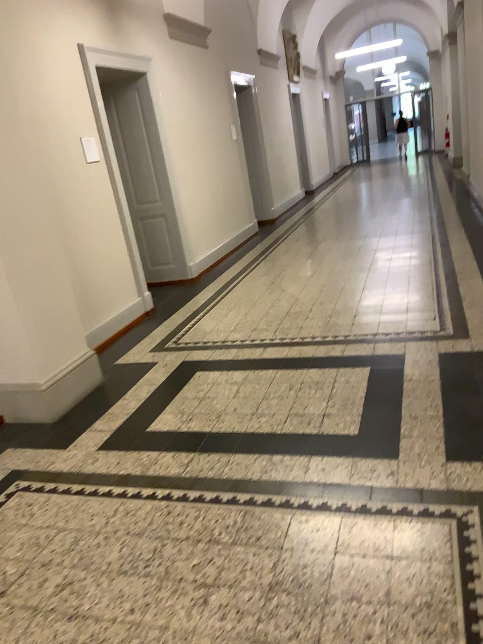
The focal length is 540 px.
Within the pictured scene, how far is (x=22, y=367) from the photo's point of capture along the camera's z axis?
3354 mm

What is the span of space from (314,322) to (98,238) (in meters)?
2.04

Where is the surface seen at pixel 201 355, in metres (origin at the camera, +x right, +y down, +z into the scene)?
(-0.32, 0.27, 4.12)

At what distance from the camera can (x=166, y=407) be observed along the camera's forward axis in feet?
11.0

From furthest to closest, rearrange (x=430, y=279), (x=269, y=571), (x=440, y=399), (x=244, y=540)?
(x=430, y=279)
(x=440, y=399)
(x=244, y=540)
(x=269, y=571)

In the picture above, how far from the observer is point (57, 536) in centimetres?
231

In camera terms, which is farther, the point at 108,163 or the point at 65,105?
the point at 108,163

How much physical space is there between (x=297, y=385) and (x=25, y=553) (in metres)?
1.78

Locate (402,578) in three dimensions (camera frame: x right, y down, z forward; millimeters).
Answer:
(541, 874, 1810)

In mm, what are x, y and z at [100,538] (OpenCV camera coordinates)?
(-597, 918, 2252)

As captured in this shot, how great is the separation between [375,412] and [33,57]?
358cm

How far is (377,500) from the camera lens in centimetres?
220

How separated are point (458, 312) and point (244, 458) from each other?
2279 mm

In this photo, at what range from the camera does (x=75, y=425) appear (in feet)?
10.8

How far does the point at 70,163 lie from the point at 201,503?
326 cm

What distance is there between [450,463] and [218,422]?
126cm

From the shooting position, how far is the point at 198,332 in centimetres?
462

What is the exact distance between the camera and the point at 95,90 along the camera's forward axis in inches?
192

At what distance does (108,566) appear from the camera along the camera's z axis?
6.85 ft

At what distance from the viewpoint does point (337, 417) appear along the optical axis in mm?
2896

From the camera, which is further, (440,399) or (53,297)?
(53,297)

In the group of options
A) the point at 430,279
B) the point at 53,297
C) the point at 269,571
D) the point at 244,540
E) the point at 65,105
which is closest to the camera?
the point at 269,571

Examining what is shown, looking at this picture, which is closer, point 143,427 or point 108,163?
point 143,427
